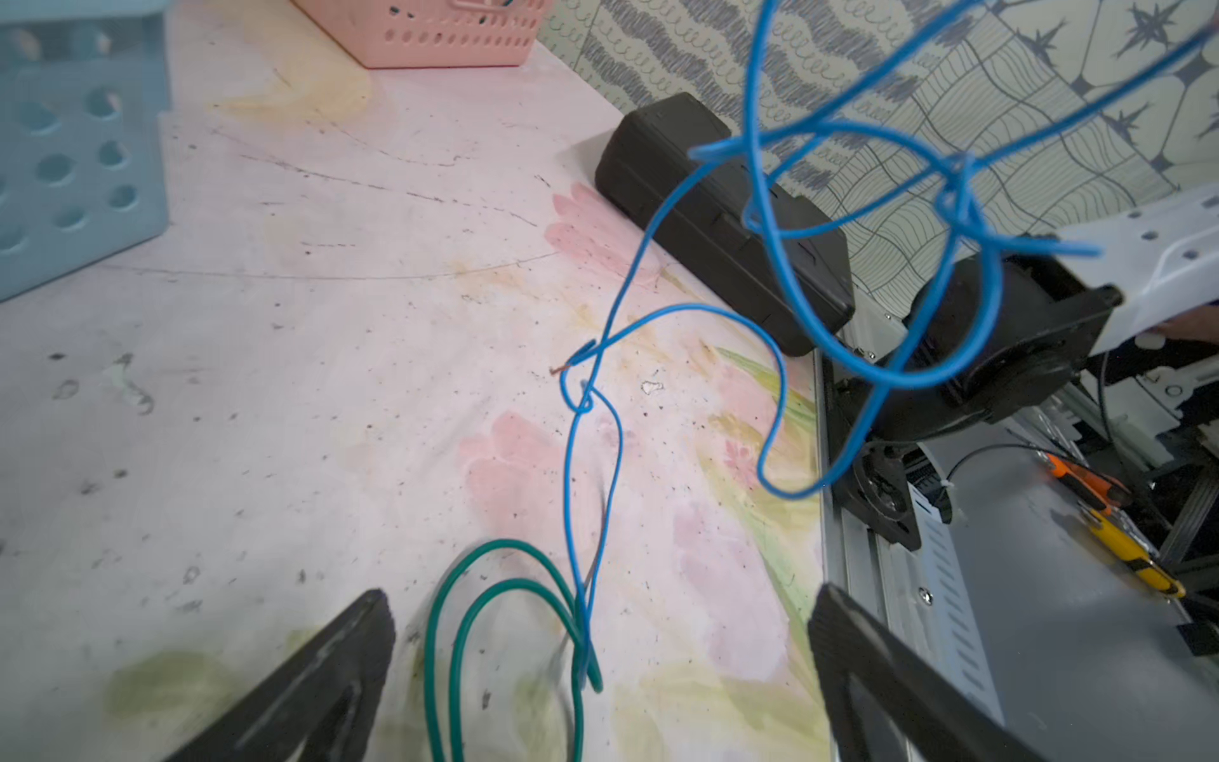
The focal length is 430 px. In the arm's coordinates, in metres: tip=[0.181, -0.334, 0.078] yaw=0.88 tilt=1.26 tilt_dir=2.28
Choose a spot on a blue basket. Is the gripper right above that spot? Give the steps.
Blue basket: pixel (103, 149)
Going straight down, the gripper lands at: (504, 671)
Offset right in the image ≈ -0.150 m
Offset up in the image ≈ 0.099 m
Image right, in the arm's axes = (cos(yaw), sin(yaw)) = (cos(0.88), sin(0.88)) = (0.637, 0.771)
Image up, in the arm's axes = (-sin(yaw), cos(yaw)) = (-0.771, 0.637)
Move = offset right × image right + offset up × image up = -0.150 × (0.637, 0.771) + 0.099 × (-0.771, 0.637) = (-0.172, -0.053) m
Goal = tip + move = (0.181, -0.334) + (-0.172, -0.053) = (0.009, -0.387) m
Distance to move = √((-0.172)² + (-0.053)²) = 0.180 m
Lined up (within 0.02 m)? 0.180 ≥ 0.02, so no
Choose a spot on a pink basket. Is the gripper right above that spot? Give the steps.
Pink basket: pixel (395, 33)
Going straight down, the gripper lands at: (504, 671)
Offset right in the image ≈ -0.136 m
Offset up in the image ≈ 0.318 m
Image right, in the arm's axes = (cos(yaw), sin(yaw)) = (cos(0.88), sin(0.88)) = (0.637, 0.771)
Image up, in the arm's axes = (-sin(yaw), cos(yaw)) = (-0.771, 0.637)
Move = offset right × image right + offset up × image up = -0.136 × (0.637, 0.771) + 0.318 × (-0.771, 0.637) = (-0.332, 0.098) m
Goal = tip + move = (0.181, -0.334) + (-0.332, 0.098) = (-0.151, -0.236) m
Distance to move = √((-0.332)² + 0.098²) = 0.346 m
Lined up (within 0.02 m)? 0.346 ≥ 0.02, so no
